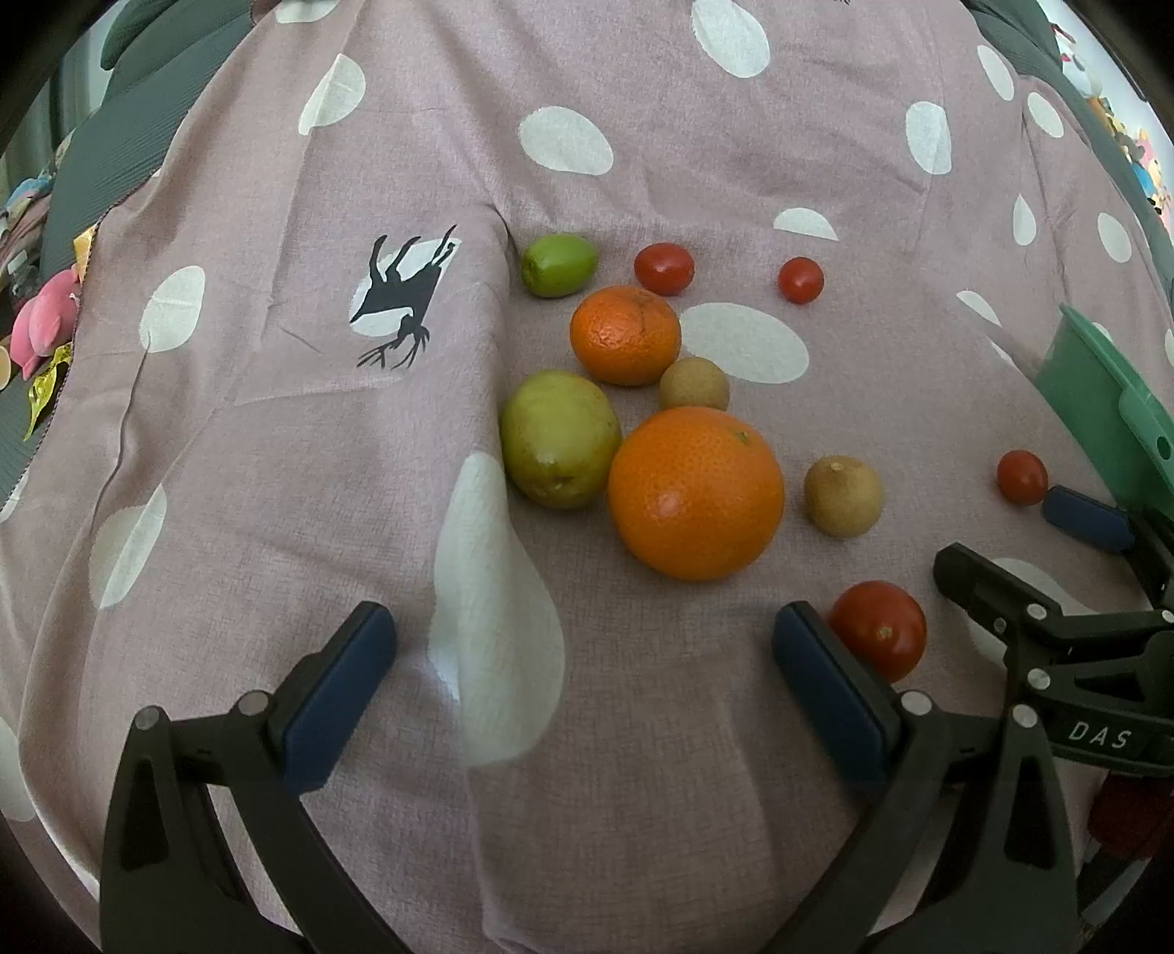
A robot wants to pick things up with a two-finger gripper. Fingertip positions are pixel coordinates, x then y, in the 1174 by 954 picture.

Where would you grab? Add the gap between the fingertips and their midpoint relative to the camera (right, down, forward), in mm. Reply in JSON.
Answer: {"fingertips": [[561, 567], [782, 489]], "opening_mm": 71, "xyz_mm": [26, 12, 118]}

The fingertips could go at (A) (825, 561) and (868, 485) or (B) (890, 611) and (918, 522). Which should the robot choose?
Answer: A

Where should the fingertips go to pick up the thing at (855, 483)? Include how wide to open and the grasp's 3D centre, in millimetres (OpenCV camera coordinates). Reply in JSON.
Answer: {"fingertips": [[758, 446], [915, 559]], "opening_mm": 68, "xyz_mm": [82, 7, 131]}

